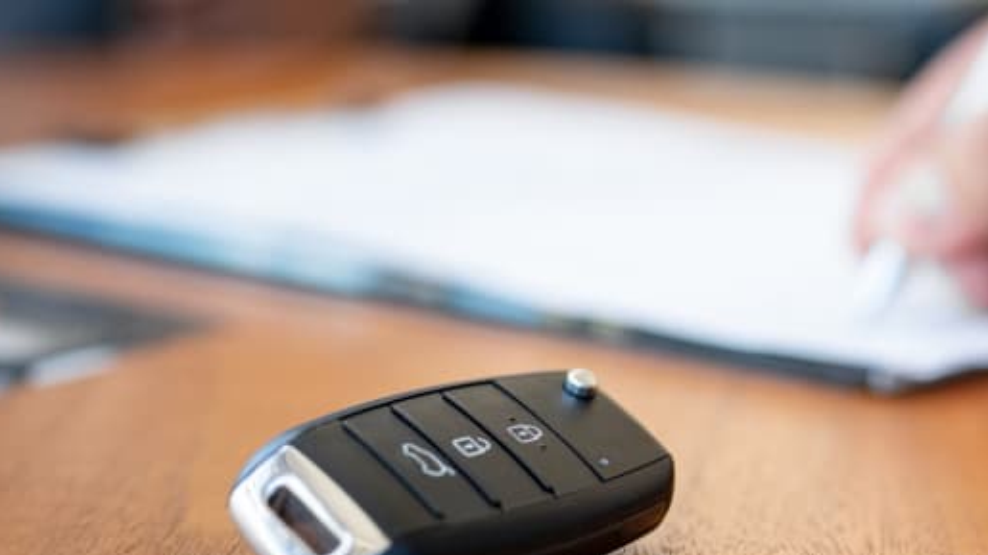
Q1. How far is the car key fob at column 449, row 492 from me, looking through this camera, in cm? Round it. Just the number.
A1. 35

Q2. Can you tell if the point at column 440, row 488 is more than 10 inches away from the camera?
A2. yep

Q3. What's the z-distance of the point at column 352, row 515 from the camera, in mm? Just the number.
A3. 340

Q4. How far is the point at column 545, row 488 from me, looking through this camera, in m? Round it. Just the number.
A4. 0.36

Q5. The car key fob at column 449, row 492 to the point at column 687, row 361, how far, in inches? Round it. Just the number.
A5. 7

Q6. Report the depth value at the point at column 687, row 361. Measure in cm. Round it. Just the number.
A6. 52

